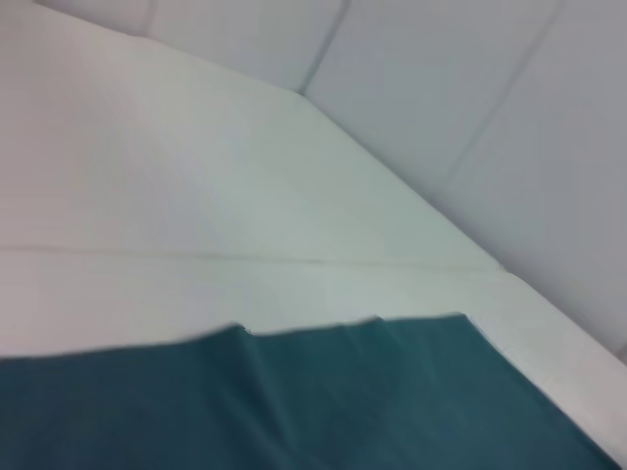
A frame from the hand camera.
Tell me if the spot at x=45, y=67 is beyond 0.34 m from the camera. Yep.
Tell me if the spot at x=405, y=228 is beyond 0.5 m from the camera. Yep.
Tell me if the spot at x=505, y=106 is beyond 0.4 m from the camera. Yep.
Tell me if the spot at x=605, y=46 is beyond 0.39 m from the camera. Yep.
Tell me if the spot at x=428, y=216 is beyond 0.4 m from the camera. Yep.
